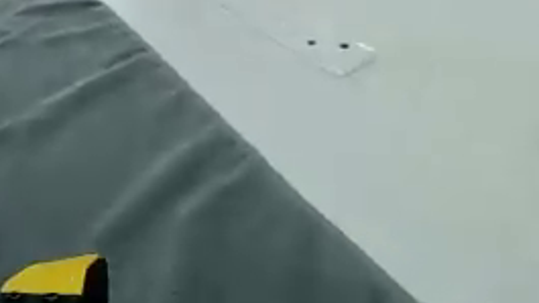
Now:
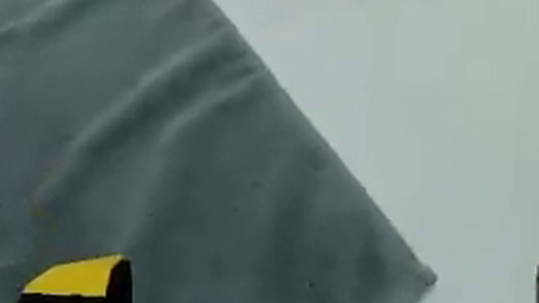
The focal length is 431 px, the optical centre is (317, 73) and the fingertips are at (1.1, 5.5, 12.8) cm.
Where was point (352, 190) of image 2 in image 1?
[352, 251]
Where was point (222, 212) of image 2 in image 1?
[239, 282]
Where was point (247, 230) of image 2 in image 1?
[263, 295]
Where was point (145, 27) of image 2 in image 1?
[139, 123]
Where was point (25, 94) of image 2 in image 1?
[31, 189]
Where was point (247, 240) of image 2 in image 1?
out of view
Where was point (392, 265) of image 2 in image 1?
out of view
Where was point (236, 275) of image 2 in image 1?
out of view
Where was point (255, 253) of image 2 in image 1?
out of view
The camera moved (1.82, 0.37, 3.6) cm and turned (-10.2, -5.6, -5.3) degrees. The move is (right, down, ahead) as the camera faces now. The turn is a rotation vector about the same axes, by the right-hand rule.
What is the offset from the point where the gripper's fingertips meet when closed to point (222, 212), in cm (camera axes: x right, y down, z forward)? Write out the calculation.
Same point in image 1: (239, 282)
Lens distortion: too large to triangulate
Depth by eye ≈ 21.4 cm
Right of the camera ≈ -5.0 cm
Down from the camera ≈ 7.3 cm
Offset = (right, down, depth) - fingertips = (-5.0, 7.3, 21.4) - (1.1, 5.5, 12.8) = (-6.1, 1.8, 8.6) cm
Is that point where the fingertips would close? no
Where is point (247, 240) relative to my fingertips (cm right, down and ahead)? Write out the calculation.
Same point in image 1: out of view, so can't triangulate
Depth by eye ≈ 20.4 cm
Right of the camera ≈ -3.6 cm
Down from the camera ≈ 8.5 cm
Offset = (right, down, depth) - fingertips = (-3.6, 8.5, 20.4) - (1.1, 5.5, 12.8) = (-4.7, 3.0, 7.6) cm
Is that point where the fingertips would close? no
